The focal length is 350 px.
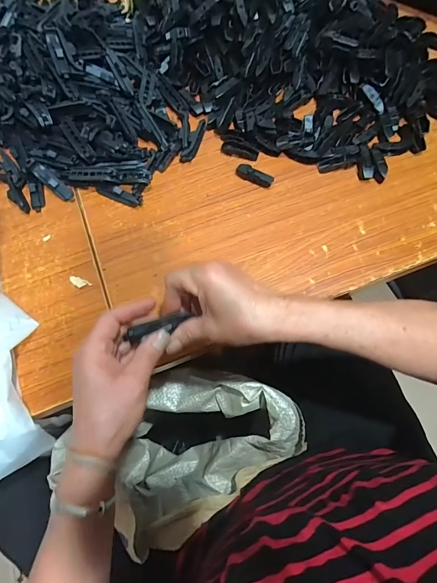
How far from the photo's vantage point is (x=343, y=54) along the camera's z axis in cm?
49.5

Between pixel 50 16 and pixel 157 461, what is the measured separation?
0.68 meters

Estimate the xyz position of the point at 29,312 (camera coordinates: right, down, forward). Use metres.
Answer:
(-0.232, 0.025, 0.426)

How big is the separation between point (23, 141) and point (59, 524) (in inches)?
18.84

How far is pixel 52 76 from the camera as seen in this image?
473 millimetres

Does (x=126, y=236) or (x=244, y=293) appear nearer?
(x=244, y=293)

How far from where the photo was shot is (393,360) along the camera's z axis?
1.005 feet

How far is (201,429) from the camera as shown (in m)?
0.76

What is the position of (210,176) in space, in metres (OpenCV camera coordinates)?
(-0.011, -0.163, 0.485)

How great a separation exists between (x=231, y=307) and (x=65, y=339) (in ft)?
0.74

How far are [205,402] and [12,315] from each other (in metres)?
0.27

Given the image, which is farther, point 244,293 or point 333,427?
point 333,427

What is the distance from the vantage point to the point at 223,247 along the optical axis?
1.468 feet

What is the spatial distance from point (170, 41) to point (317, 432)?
60.0 centimetres

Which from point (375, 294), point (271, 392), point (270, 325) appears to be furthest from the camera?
point (375, 294)

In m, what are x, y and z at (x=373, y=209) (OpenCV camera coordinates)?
(0.205, -0.108, 0.457)

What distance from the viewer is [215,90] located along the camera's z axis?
0.50 metres

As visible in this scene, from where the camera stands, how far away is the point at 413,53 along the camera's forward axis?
519 millimetres

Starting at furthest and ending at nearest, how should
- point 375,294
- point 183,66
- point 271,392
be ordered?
point 375,294 → point 183,66 → point 271,392

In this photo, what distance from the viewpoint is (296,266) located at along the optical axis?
0.44 meters

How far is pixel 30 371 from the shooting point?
40.2cm

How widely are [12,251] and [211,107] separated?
343 millimetres

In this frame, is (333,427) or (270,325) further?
(333,427)
